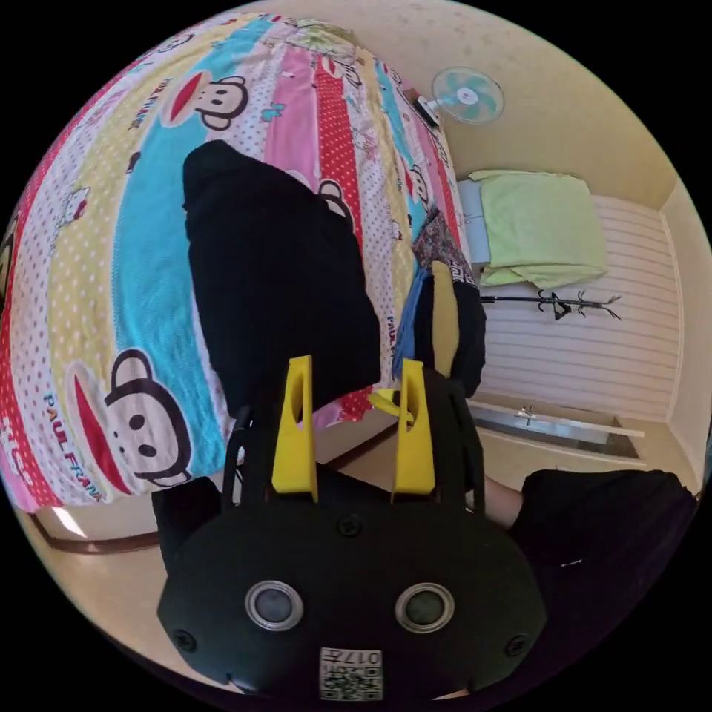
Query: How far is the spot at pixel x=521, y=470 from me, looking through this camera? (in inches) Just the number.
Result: 41
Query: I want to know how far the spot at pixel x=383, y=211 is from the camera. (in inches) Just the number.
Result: 19
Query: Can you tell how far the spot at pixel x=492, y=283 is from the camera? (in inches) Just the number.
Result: 72
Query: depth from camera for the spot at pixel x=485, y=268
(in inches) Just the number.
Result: 69
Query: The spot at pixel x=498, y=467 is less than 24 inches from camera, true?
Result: nope
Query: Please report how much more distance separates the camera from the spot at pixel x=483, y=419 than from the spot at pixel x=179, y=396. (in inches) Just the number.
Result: 62
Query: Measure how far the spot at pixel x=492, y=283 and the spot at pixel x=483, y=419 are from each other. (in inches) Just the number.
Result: 54
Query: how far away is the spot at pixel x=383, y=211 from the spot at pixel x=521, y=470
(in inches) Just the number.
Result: 63
